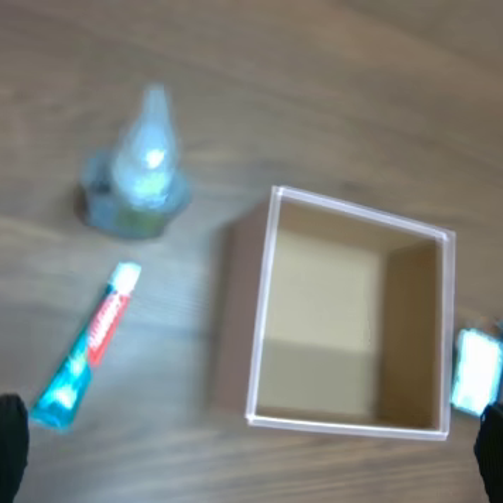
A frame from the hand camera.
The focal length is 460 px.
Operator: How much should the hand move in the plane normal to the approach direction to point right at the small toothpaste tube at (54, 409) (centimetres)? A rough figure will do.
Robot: Move 17 cm to the left and 21 cm down.
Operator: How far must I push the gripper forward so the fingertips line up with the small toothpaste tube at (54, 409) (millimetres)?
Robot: Looks like 210 mm.
